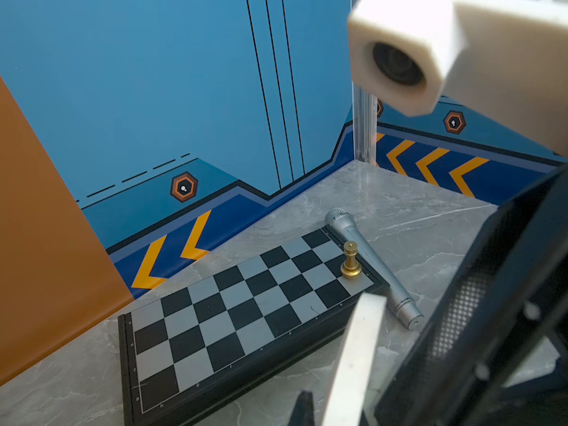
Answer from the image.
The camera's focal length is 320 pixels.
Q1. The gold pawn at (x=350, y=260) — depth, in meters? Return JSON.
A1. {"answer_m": 0.412}

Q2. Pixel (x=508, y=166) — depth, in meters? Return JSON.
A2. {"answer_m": 0.567}

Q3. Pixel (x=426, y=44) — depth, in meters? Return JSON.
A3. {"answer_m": 0.084}

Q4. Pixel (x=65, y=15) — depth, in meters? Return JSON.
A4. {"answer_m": 0.392}

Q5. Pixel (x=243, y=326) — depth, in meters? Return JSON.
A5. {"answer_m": 0.388}

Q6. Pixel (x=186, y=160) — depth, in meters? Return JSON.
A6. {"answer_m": 0.533}

